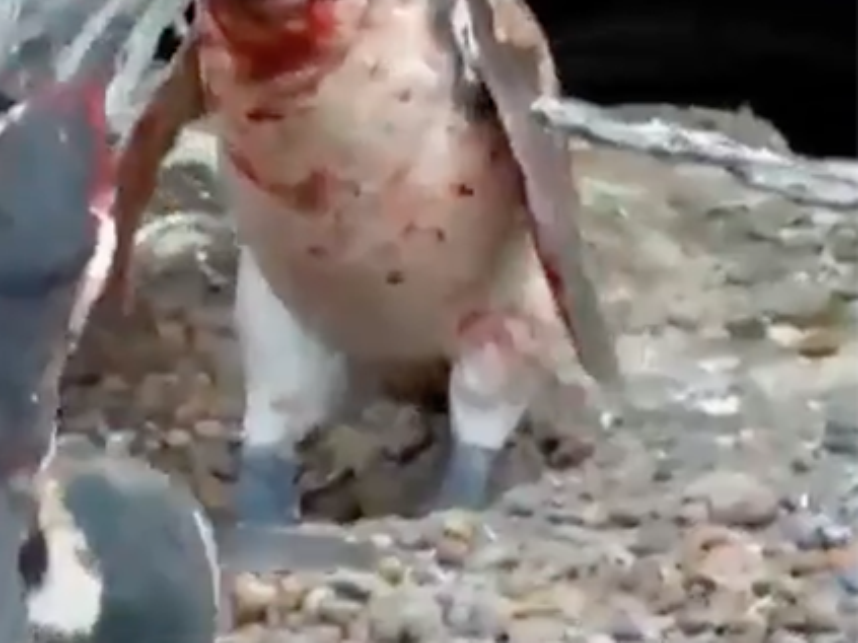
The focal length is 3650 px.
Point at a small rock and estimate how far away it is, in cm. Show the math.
Position in the image: (735, 499)
Opposite edges: (686, 487), (777, 510)
Size in the image = √((777 - 686)² + (510 - 487)²) = 94 px
Actual size ≈ 5.9 cm
Depth = focal length · actual size / size in the image = 3650 · 5.9 / 94 = 229.1 cm
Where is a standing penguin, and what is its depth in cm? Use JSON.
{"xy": [358, 136], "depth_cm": 227.4}
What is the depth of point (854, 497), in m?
2.28
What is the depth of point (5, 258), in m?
1.96
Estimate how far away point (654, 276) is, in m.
2.81
